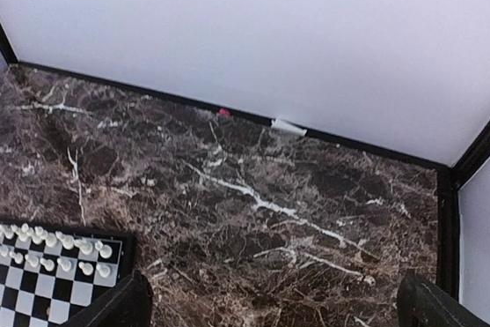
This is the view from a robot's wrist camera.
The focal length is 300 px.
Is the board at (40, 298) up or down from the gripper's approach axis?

Down.

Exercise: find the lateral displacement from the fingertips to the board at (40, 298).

Left by 315 mm.

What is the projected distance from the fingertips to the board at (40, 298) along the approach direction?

About 103 mm.

